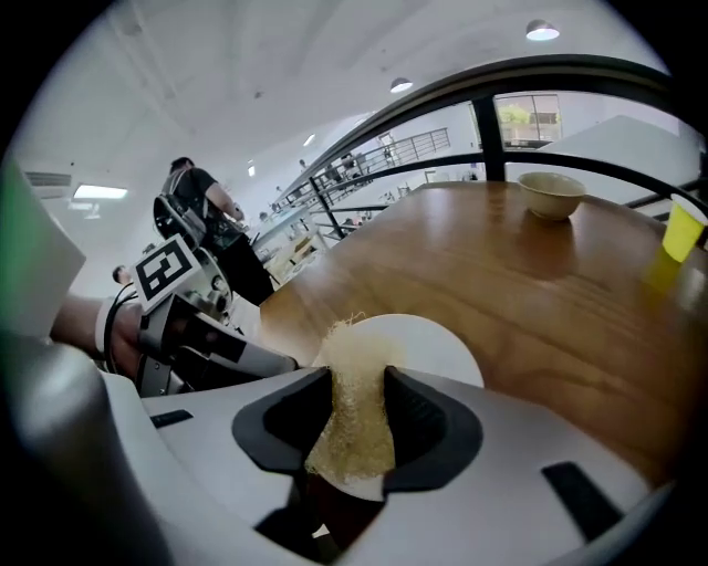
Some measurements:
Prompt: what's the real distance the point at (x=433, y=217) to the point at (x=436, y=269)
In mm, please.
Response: 154 millimetres or so.

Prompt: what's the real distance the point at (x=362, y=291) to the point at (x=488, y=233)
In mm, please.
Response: 201 millimetres or so.

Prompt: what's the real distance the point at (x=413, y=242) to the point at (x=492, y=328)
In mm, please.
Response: 179 millimetres or so.

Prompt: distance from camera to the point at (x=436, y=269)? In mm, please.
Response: I'd say 199 millimetres.

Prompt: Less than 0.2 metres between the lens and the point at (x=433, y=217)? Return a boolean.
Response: False

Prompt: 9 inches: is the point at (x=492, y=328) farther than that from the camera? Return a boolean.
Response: False

